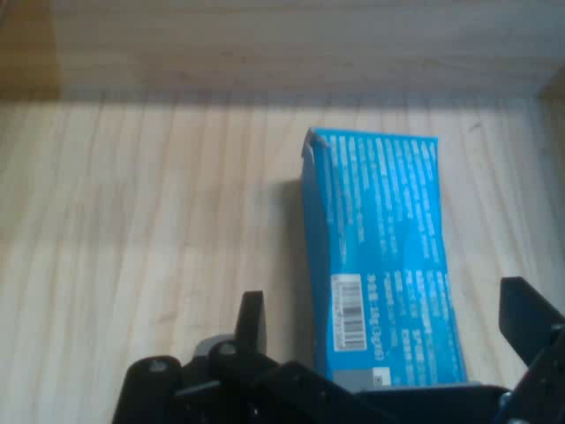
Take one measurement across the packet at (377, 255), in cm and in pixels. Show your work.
True span ~ 5.8 cm
Edges: (309, 261), (444, 251)
Span in pixels = sqrt((444 - 309)**2 + (261 - 251)**2) = 135 px
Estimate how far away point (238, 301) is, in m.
0.238
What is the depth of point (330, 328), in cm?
18.8
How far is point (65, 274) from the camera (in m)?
0.246
